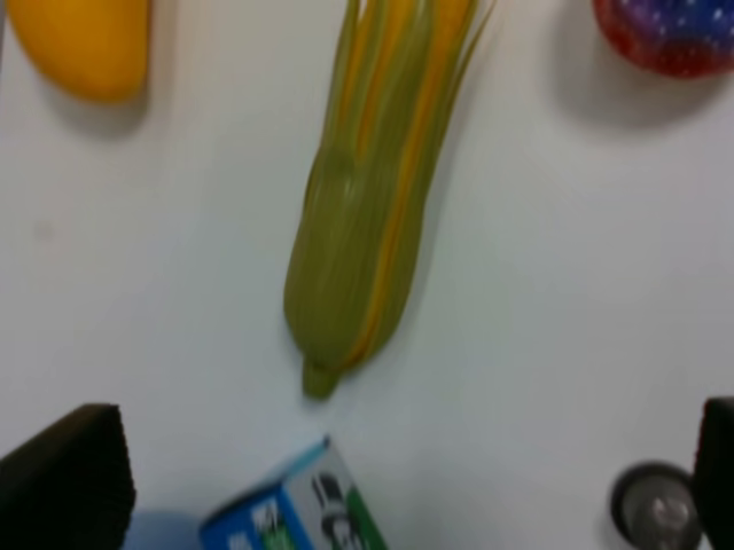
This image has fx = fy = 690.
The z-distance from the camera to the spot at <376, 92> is 24.1 centimeters.
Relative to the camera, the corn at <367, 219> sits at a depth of 24.5 centimeters.
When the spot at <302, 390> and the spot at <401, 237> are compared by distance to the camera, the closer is the spot at <401, 237>.
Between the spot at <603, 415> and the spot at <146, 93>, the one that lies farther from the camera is the spot at <146, 93>.
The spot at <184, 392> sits 30.8 centimeters from the camera.
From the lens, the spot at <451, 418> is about 27.5 centimeters away.
